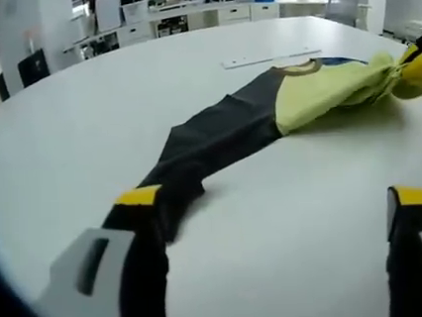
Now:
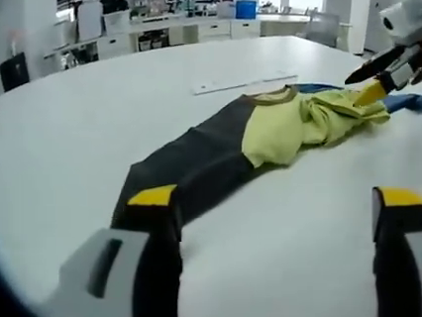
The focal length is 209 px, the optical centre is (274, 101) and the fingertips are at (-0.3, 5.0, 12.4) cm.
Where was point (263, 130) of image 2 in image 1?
[293, 96]
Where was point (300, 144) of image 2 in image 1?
[329, 107]
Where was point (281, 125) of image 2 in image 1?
[310, 92]
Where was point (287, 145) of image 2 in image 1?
[317, 107]
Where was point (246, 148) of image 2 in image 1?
[278, 112]
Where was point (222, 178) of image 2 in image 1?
[253, 141]
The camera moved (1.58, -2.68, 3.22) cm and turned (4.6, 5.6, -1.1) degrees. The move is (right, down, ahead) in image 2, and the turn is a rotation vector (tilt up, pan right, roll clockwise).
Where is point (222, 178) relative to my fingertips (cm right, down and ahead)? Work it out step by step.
Same point in image 1: (253, 141)
Lens distortion: too large to triangulate
Depth ≈ 23.1 cm
Right of the camera ≈ -6.2 cm
Down from the camera ≈ 9.1 cm
Offset = (right, down, depth) − fingertips = (-6.2, 9.1, 23.1) − (-0.3, 5.0, 12.4) = (-5.9, 4.1, 10.7) cm
Between the fingers? no
